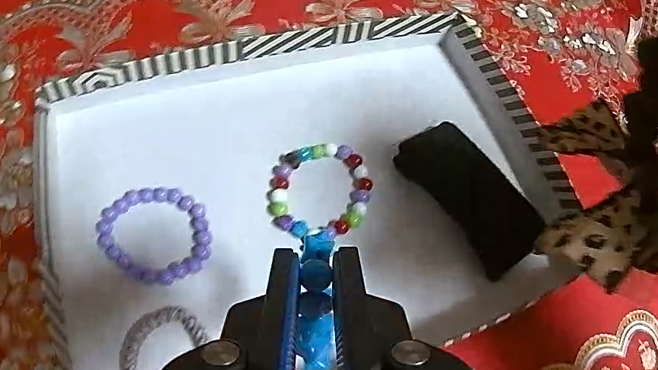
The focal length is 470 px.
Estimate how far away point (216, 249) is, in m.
0.272
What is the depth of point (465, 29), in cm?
36.2
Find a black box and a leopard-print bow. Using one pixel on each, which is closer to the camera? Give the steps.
Black box: at (467, 206), depth: about 28.6 cm
Leopard-print bow: at (608, 233), depth: about 18.1 cm
Depths: 18.1 < 28.6
Answer: leopard-print bow
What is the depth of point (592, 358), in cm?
25.8
